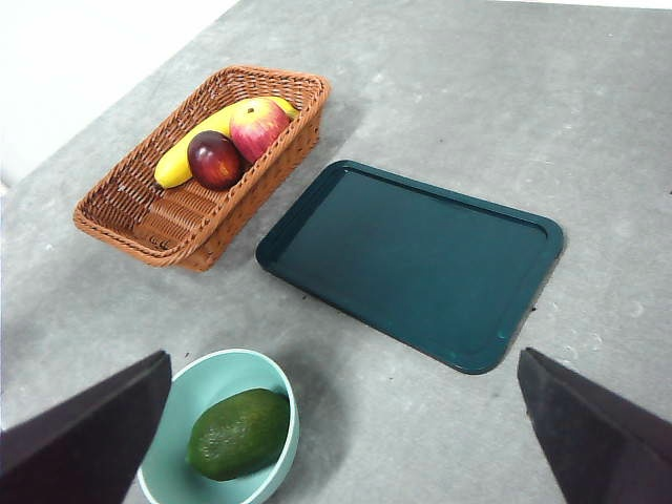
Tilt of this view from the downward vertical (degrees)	41
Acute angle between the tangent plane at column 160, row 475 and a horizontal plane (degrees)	71
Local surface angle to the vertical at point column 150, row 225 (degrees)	88
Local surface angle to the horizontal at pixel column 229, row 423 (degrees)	4
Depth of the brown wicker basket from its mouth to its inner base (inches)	2.1
